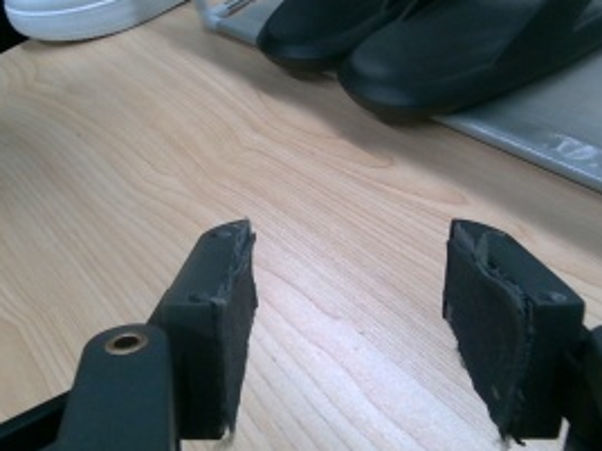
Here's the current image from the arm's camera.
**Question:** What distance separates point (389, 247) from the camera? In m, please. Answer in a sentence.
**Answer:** I'd estimate 0.247 m.

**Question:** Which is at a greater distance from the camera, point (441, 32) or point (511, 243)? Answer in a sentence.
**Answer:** Point (441, 32), it's more distant.

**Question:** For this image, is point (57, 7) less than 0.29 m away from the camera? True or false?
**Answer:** False.

